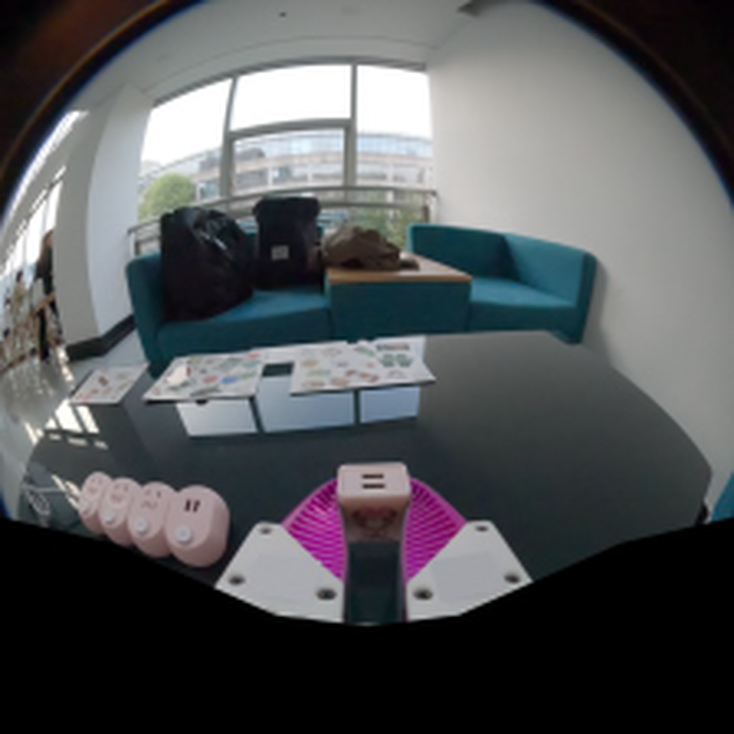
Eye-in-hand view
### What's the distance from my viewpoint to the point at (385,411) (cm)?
Approximately 35.3 centimeters

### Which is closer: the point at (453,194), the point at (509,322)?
The point at (509,322)

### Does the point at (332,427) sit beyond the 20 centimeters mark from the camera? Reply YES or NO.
YES

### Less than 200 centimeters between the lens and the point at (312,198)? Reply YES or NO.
YES

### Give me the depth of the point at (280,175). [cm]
Approximately 236.6 centimeters

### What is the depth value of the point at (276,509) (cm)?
Approximately 22.2 centimeters

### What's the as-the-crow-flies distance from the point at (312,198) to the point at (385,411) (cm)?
Approximately 119.5 centimeters

